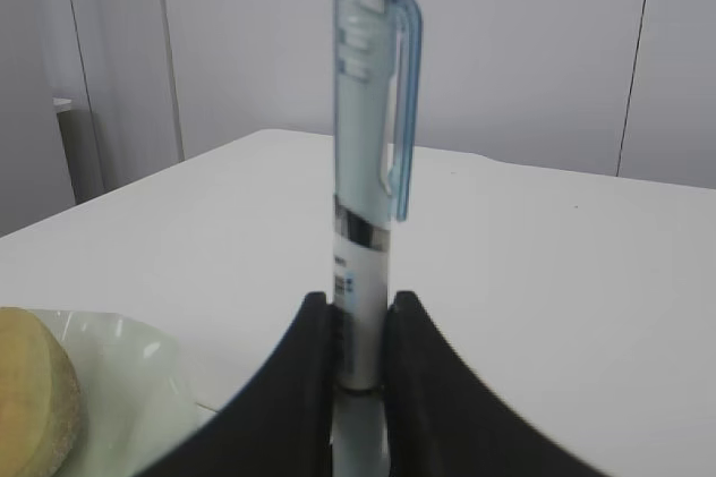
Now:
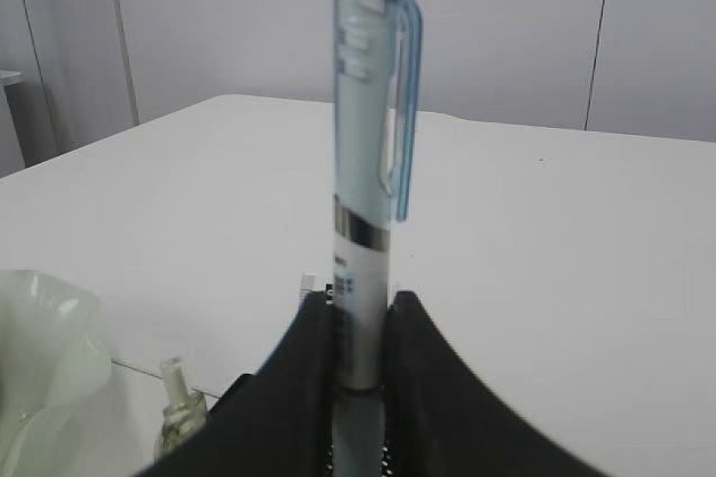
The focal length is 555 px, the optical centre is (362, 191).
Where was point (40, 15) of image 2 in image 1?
[92, 50]
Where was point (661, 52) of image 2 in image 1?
[692, 101]
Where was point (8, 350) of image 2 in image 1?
[95, 388]
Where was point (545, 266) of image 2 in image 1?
[581, 319]
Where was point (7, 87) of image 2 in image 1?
[59, 115]
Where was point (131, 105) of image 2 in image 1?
[177, 142]
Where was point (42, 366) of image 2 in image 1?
[126, 404]
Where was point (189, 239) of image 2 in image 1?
[244, 280]
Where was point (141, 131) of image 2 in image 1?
[187, 166]
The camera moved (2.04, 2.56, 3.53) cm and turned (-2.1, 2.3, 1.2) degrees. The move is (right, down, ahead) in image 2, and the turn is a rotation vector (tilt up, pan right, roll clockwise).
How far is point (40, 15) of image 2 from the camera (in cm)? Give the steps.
Match in image 1: (92, 50)
Lens distortion: small
Without the rotation = (92, 50) rotated by (2.1, -2.3, -1.2) degrees = (58, 31)
Parallax in x = 58 − 40 = 18 px
Pixels from centre = 58 − 362 = -304 px
Depth = (focal length × move right − pixels from centre × move ahead) / parallax = (555 × 2.04 − (-304) × 3.53) / 18 = (1132.2 − (-1073.12)) / 18 = 2205.32 / 18 = 122.5 cm
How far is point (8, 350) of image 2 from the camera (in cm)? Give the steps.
Match in image 1: (95, 388)
Lens distortion: small
Without the rotation = (95, 388) rotated by (2.1, -2.3, -1.2) degrees = (75, 375)
Parallax in x = 75 − 8 = 67 px
Pixels from centre = 75 − 362 = -287 px
Depth = (focal length × move right − pixels from centre × move ahead) / parallax = (555 × 2.04 − (-287) × 3.53) / 67 = (1132.2 − (-1013.11)) / 67 = 2145.31 / 67 = 32.0 cm
